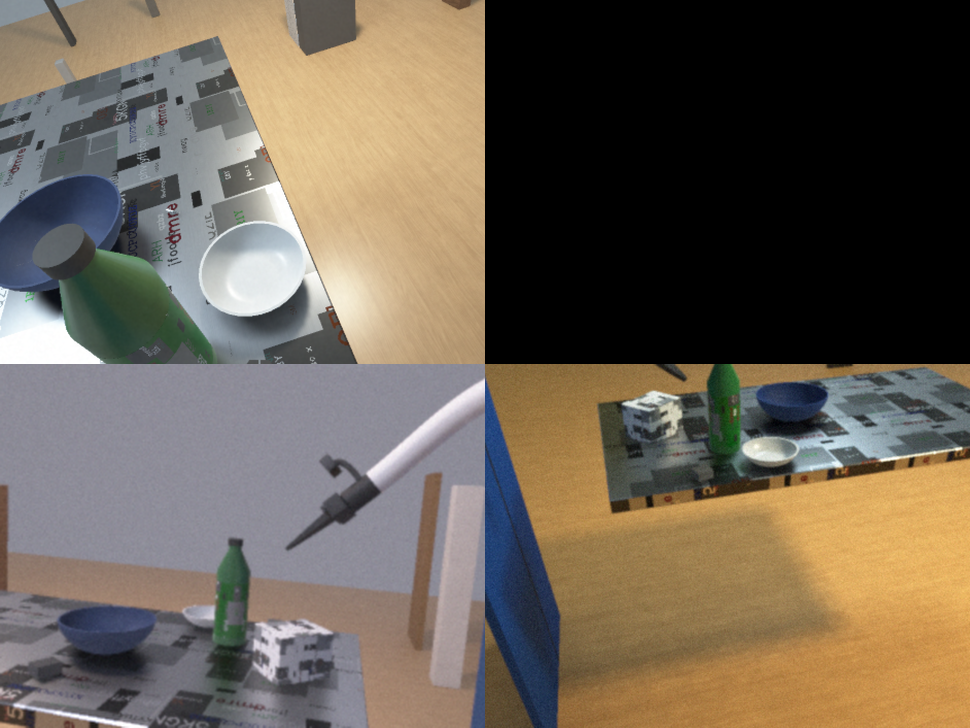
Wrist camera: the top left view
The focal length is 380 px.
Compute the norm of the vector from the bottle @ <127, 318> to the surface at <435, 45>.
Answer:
2203 mm
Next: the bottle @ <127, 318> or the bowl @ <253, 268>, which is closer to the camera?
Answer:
The bottle
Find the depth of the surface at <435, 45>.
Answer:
1970 mm
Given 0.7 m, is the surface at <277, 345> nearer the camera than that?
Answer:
Yes
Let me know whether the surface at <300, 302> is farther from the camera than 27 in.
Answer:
No
